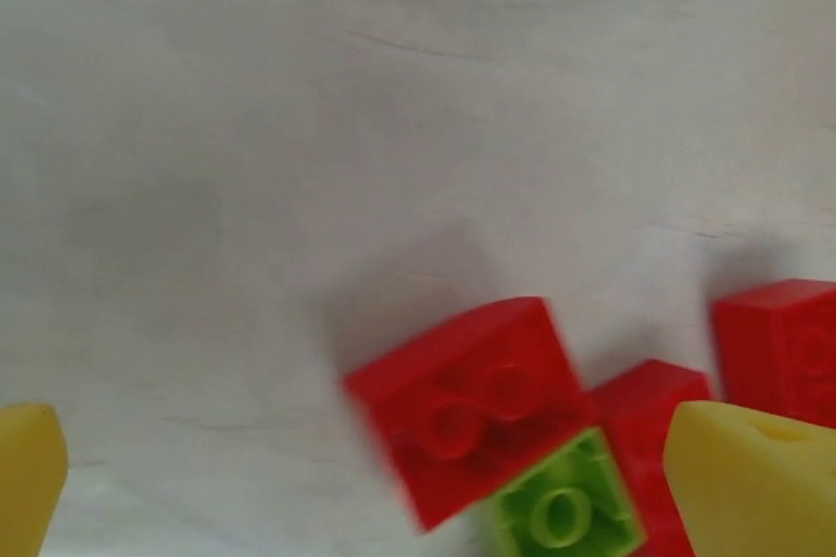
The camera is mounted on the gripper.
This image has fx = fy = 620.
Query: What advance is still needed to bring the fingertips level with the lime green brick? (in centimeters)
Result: approx. 2.6 cm
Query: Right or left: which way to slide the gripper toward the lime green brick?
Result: right
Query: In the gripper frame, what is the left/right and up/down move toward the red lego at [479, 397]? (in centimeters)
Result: 2.5 cm right and 2.4 cm down
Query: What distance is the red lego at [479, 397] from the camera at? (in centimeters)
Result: approx. 13.3 cm
